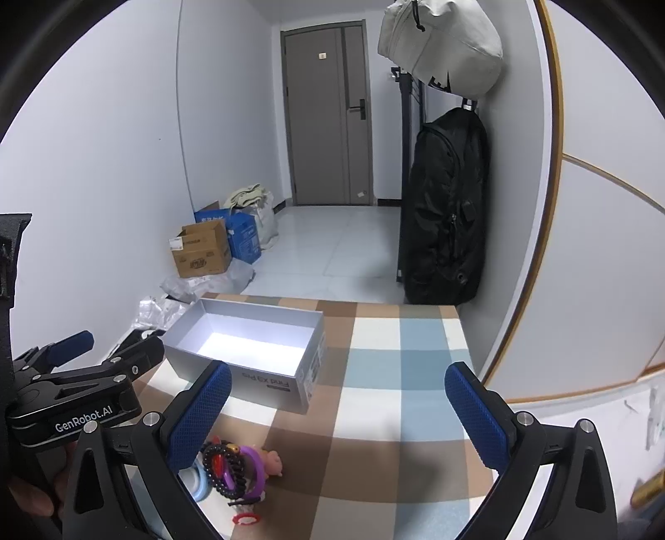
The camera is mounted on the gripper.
What is the distance between the camera and the spot at (386, 305)? Tell me briefly.
=> Depth: 388 millimetres.
Any idea how far the box at (249, 349) is from the spot at (341, 196)? Answer in a sentence.
=> My estimate is 2381 millimetres.
what's the gap in depth from the spot at (358, 495) to the box at (249, 349)
Tell me briefly.
=> Looks like 158 millimetres.
Tell me how far into the scene the spot at (387, 141) sits, measured from the camera. Tell me briefly.
=> Looks like 2081 millimetres.
I want to know how far the spot at (321, 177) is from the camera. Tell me briefly.
=> 2394 millimetres, roughly.
